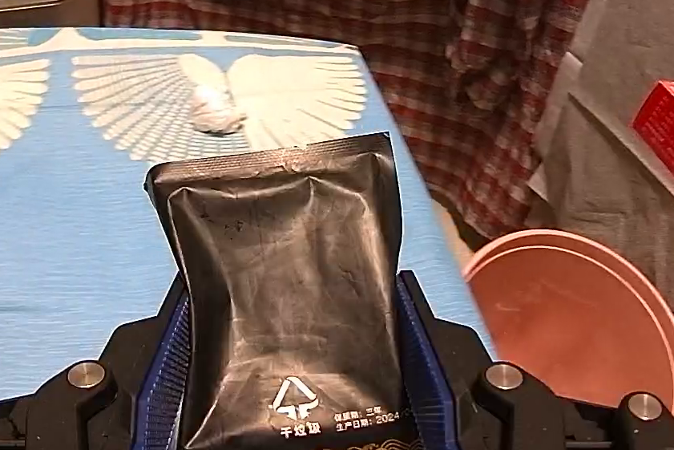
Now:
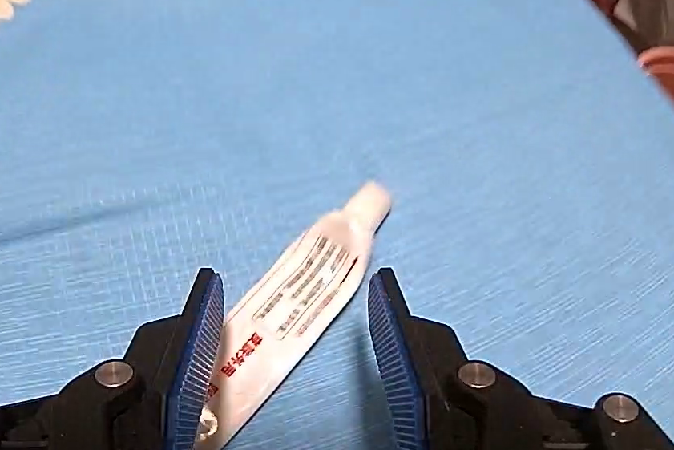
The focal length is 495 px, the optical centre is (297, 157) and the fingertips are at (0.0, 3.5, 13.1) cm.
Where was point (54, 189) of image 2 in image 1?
[1, 287]
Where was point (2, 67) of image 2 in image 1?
out of view
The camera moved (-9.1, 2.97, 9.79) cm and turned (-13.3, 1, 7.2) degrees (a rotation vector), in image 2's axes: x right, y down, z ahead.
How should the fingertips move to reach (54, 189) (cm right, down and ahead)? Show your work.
In image 1: (1, 287)
Lens distortion: too large to triangulate
Depth ≈ 16.9 cm
Right of the camera ≈ -9.1 cm
Down from the camera ≈ 1.2 cm
From the fingertips = (right, down, depth) - fingertips = (-9.1, 1.2, 16.9) - (0.0, 3.5, 13.1) = (-9.1, -2.3, 3.8) cm
Between the fingers? no
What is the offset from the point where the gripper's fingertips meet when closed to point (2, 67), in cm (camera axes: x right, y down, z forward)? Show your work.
In image 1: out of view, so can't triangulate
Depth ≈ 20.5 cm
Right of the camera ≈ -14.3 cm
Down from the camera ≈ -4.3 cm
From the fingertips = (right, down, depth) - fingertips = (-14.3, -4.3, 20.5) - (0.0, 3.5, 13.1) = (-14.3, -7.8, 7.4) cm
Between the fingers? no
